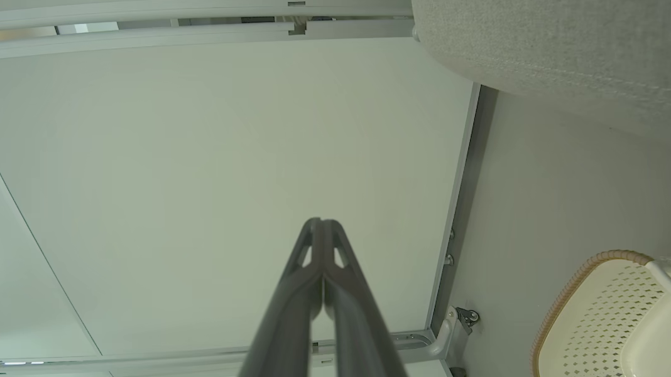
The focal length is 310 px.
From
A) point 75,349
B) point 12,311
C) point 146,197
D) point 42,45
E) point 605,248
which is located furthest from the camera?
point 75,349

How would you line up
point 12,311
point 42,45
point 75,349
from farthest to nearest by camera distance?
point 75,349, point 12,311, point 42,45

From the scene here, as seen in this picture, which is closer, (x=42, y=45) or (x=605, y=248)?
(x=605, y=248)

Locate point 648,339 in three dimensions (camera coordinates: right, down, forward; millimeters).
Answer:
(451, 217, 443)

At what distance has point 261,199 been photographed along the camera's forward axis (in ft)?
2.662

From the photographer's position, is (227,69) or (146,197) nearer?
(227,69)

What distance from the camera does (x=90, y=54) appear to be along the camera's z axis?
2.024ft

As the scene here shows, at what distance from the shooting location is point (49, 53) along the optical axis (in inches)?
23.72

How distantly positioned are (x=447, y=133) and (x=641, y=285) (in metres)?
0.485

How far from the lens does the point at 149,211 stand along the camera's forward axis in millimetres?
783

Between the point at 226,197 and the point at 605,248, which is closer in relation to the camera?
the point at 605,248

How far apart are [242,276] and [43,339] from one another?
75.5cm

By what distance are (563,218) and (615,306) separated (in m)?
0.213

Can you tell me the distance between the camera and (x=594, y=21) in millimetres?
171

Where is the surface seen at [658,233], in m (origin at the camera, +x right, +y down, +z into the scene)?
(0.458, 0.064, 0.447)

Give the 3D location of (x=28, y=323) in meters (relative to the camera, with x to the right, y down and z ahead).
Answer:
(-1.011, 0.447, 0.887)

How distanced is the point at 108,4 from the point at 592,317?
997mm

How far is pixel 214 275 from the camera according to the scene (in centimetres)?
89.6

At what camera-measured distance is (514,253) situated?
75.1 cm

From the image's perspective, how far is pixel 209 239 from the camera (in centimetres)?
84.3

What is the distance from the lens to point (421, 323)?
109.1 cm

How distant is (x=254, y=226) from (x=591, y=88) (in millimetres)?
770

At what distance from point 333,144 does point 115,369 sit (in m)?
1.074
